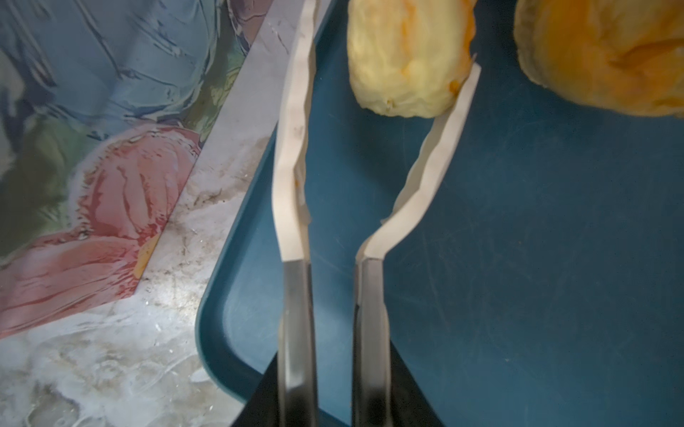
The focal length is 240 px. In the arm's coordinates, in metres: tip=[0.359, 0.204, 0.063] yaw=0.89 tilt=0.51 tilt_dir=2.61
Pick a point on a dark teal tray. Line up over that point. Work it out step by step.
Dark teal tray: pixel (535, 273)
Where the gripper would land: (340, 311)
Error right in the picture: about 0.104 m
Error up in the picture: about 0.021 m
Picture right, in the arm's axes = (cos(yaw), sin(yaw)) = (cos(0.89), sin(0.89)) = (0.629, 0.777)
Picture up, in the arm's axes = (-sin(yaw), cos(yaw)) = (-0.777, 0.629)
Move = error right * picture right + error up * picture up = 0.104 * (0.629, 0.777) + 0.021 * (-0.777, 0.629) = (0.049, 0.094) m
New position = tip + move = (0.359, 0.204) + (0.049, 0.094) = (0.408, 0.298) m
Length of the move = sqrt(0.049^2 + 0.094^2) = 0.106 m
Lined up before moving (within 0.02 m)? 0.106 >= 0.02, so no
